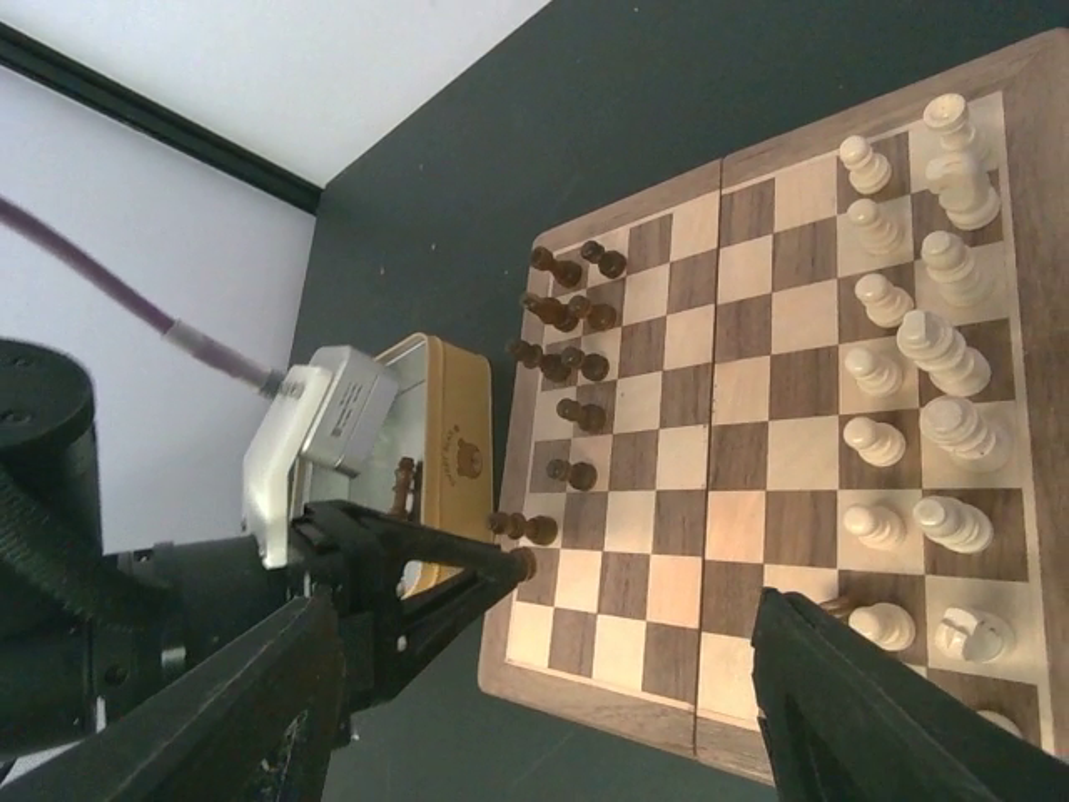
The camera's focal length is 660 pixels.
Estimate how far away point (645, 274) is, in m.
0.359
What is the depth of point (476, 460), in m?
0.439
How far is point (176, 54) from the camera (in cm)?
68.8
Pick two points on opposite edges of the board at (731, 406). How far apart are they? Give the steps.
Physical size ≈ 26.6 cm
Edge pixels: (513, 406), (1056, 406)
Apparent size = 1056 - 513 = 543 px
